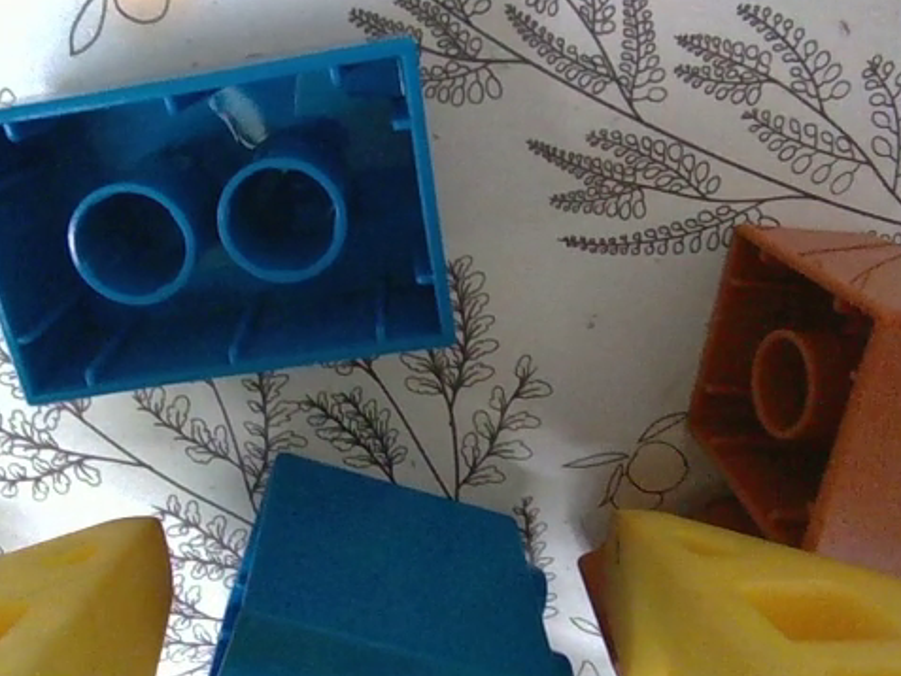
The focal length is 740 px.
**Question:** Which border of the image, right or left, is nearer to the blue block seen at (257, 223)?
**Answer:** left

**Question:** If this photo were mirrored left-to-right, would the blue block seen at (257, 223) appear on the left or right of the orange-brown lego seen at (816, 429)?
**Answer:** right

